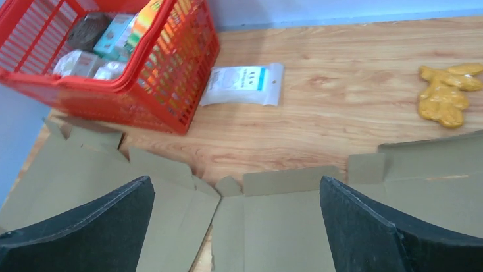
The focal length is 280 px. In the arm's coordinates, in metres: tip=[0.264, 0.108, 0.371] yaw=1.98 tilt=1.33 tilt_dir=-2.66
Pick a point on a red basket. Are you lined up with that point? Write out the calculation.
Red basket: at (149, 100)
Going straight down, the gripper lands at: (299, 252)
Gap right in the image ≈ -0.209 m
Gap up in the image ≈ 0.234 m
Image right, in the arm's axes = (cos(yaw), sin(yaw)) = (cos(1.98), sin(1.98)) = (-0.398, 0.917)
Image up, in the arm's axes = (-sin(yaw), cos(yaw)) = (-0.917, -0.398)
Move = gap right × image right + gap up × image up = -0.209 × (-0.398, 0.917) + 0.234 × (-0.917, -0.398) = (-0.131, -0.285) m
Target = tip + move = (0.264, 0.108) + (-0.131, -0.285) = (0.133, -0.177) m
Distance to move = √((-0.131)² + (-0.285)²) = 0.314 m
Lined up (within 0.02 m)? 0.314 ≥ 0.02, so no
